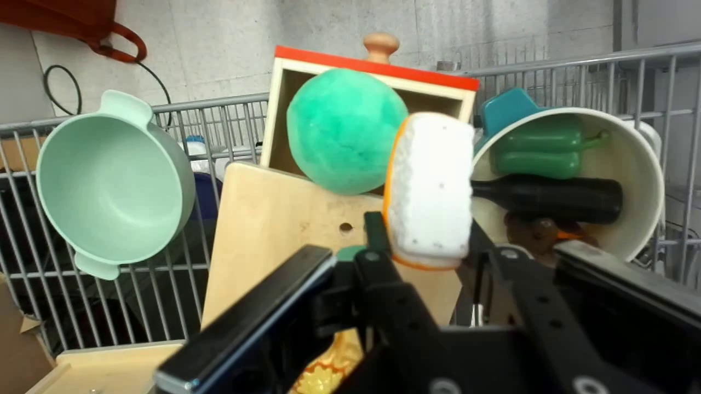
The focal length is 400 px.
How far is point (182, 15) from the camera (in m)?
1.00
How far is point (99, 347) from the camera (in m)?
0.41
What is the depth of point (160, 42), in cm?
102.4
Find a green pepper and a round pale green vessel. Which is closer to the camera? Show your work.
Green pepper: at (539, 149), depth ≈ 27.7 cm
Round pale green vessel: at (346, 110), depth ≈ 19.0 cm
Compare the depths: 19.0 < 27.7
Closer to the camera: round pale green vessel
